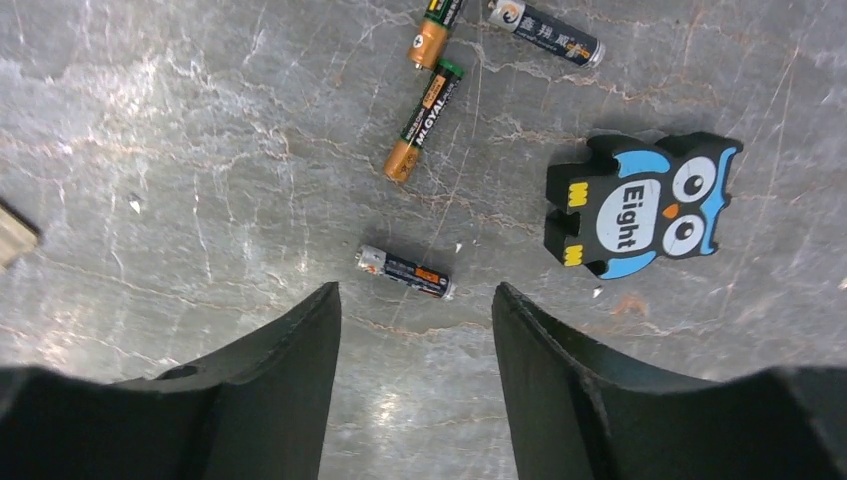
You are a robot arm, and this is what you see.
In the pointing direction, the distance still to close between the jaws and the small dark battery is 0.6 inches.
